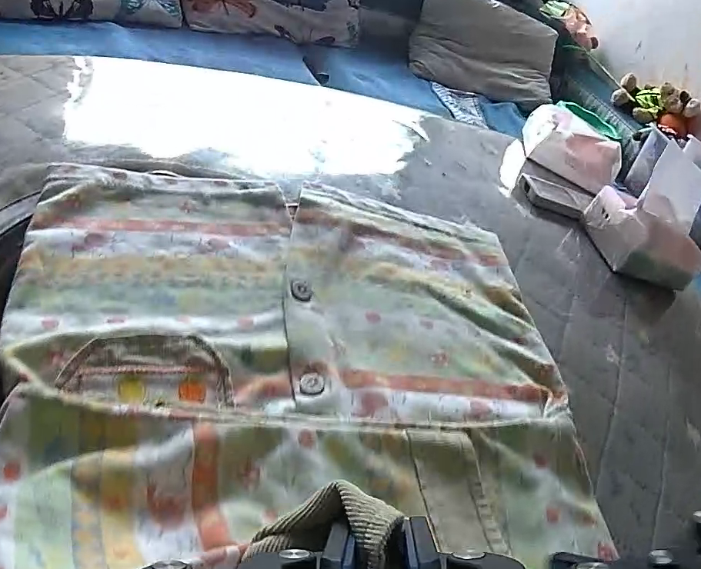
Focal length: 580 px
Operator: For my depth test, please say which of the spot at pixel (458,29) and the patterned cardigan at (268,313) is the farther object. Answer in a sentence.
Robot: I think the spot at pixel (458,29).
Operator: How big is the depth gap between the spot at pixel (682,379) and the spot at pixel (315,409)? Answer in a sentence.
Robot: The gap is 6.8 inches.
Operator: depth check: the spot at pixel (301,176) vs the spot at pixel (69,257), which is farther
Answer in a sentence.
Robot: The spot at pixel (301,176) is the more distant one.
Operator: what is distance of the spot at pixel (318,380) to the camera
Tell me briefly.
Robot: Somewhere near 11.1 inches.
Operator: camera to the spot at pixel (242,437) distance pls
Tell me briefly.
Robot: 8.8 inches from the camera.
